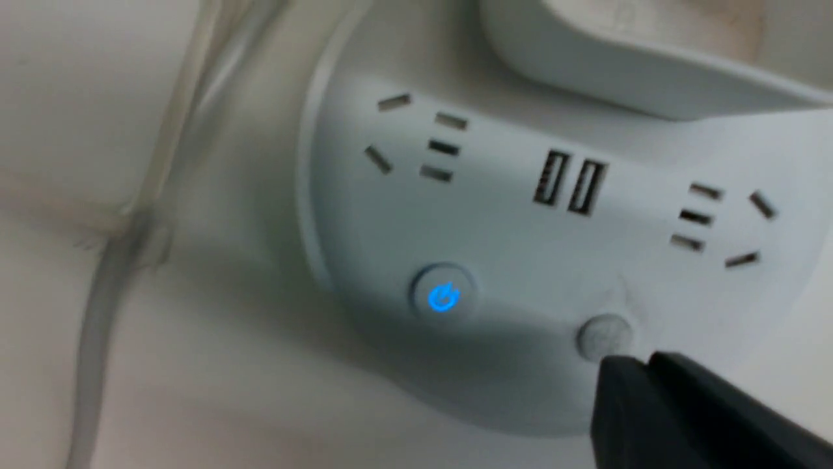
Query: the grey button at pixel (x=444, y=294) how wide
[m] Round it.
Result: 0.02 m
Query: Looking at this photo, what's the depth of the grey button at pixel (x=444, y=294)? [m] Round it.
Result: 0.16 m
